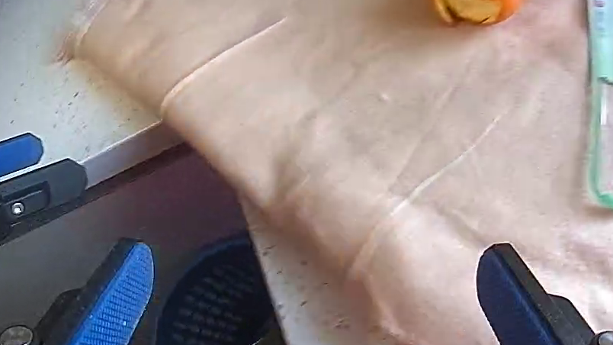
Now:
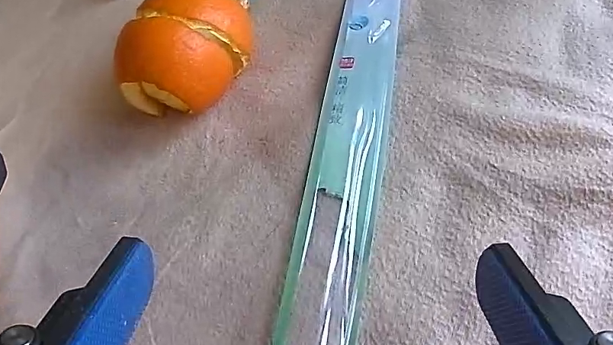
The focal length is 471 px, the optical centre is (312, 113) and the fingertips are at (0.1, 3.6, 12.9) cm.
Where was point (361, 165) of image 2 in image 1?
out of view
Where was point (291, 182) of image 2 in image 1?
[579, 73]
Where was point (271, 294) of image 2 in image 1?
[577, 146]
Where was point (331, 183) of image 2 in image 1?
[610, 74]
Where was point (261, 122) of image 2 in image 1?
[544, 34]
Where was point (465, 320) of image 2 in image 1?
out of view
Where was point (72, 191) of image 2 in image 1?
[369, 78]
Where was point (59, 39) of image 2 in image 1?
out of view
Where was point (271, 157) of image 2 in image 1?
[559, 57]
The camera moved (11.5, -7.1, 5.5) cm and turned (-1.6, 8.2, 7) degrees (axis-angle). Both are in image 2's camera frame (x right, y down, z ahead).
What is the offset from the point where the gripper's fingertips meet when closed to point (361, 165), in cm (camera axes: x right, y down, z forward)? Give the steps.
Same point in image 1: out of view, so can't triangulate
Estimated depth ≈ 18.3 cm
Right of the camera = (x - centre x) · depth / focal length = (361 - 312) · 18.3 / 471 = 1.9 cm
Down from the camera = (y - centre y) · depth / focal length = (165 - 113) · 18.3 / 471 = 2.0 cm
From the fingertips = (right, down, depth) - fingertips = (1.9, 2.0, 18.3) - (0.1, 3.6, 12.9) = (1.8, -1.6, 5.4) cm
Between the fingers? no
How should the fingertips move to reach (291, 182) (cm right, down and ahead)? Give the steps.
Same point in image 1: (579, 73)
Lens distortion: too large to triangulate
Estimated depth ≈ 18.8 cm
Right of the camera = (x - centre x) · depth / focal length = (291 - 312) · 18.8 / 471 = -0.8 cm
Down from the camera = (y - centre y) · depth / focal length = (182 - 113) · 18.8 / 471 = 2.8 cm
From the fingertips = (right, down, depth) - fingertips = (-0.8, 2.8, 18.8) - (0.1, 3.6, 12.9) = (-0.9, -0.8, 5.9) cm
Between the fingers? no
